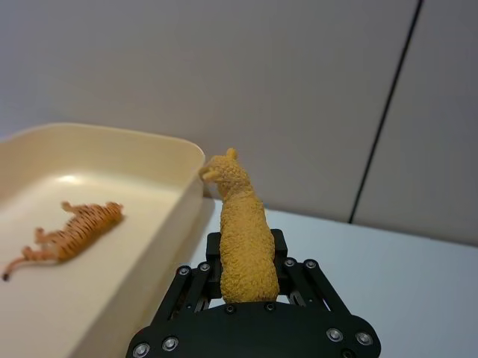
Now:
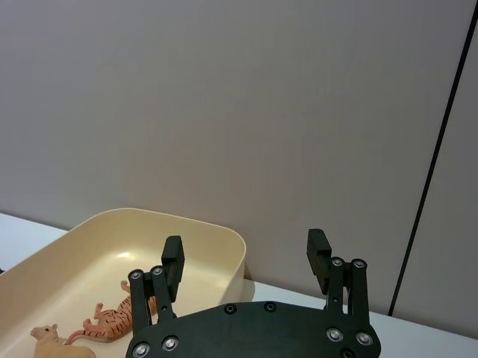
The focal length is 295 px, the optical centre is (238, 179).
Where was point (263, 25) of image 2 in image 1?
out of view
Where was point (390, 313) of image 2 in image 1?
[350, 220]
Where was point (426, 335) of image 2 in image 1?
[382, 236]
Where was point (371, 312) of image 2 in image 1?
[330, 221]
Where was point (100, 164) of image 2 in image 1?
[23, 69]
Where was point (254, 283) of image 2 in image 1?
[214, 201]
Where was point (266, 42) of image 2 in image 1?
out of view
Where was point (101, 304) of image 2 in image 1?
[40, 229]
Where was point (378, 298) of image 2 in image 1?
[339, 206]
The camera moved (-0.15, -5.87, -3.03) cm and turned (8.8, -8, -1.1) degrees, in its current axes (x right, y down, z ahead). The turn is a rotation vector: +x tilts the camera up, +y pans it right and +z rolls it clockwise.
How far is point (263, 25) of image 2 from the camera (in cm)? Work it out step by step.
Match in image 1: out of view, so can't triangulate
Depth by eye ≈ 28.0 cm
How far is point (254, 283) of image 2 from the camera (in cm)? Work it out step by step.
Match in image 1: (214, 201)
Lens distortion: small
Corrected for the turn = (214, 201) rotated by (-8.8, 8, 1.1) degrees = (254, 247)
Parallax in y = 247 − 283 = -36 px
Pixels from centre = 247 − 179 = 68 px
Depth = (focal length × move down − pixels from centre × move ahead) ÷ parallax = (295 × (-5.87) − 68 × (-3.03)) ÷ (-36) = (-1731.65 − (-206.04)) ÷ (-36) = -1525.61 ÷ (-36) = 42.4 cm
